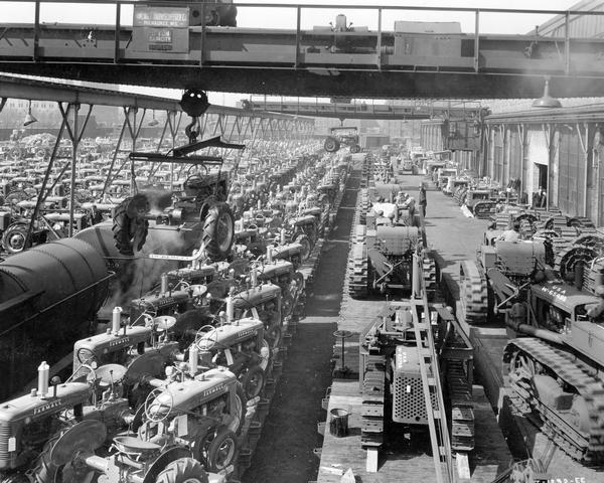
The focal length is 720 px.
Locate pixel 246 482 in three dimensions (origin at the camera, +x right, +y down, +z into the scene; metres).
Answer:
(-0.73, 3.16, 9.41)

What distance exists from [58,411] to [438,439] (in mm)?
4571

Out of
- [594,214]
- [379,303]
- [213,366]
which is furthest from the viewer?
[594,214]

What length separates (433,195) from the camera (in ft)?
144

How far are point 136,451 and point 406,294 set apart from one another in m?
11.5

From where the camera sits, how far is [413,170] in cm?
5775

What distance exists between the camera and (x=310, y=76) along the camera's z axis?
466 inches

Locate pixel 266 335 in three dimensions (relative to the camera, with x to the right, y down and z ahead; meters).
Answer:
(-0.63, 1.67, 12.72)

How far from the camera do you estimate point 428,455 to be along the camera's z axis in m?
8.93

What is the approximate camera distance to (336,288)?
1984 centimetres

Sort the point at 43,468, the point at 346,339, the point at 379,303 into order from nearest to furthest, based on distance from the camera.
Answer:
the point at 43,468
the point at 346,339
the point at 379,303

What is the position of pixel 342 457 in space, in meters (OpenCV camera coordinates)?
(0.50, 2.66, 8.83)

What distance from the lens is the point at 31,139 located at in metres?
68.7

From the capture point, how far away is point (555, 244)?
1897cm

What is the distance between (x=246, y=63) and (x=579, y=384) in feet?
22.0

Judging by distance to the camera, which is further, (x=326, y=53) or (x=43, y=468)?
(x=326, y=53)

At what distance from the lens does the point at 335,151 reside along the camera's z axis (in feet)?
207

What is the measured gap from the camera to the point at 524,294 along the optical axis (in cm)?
1506

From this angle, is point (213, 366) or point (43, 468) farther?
point (213, 366)

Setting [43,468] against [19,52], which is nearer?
[43,468]

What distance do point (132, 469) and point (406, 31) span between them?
749 centimetres

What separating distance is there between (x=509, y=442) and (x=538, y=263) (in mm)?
5705

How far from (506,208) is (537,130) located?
39.4ft
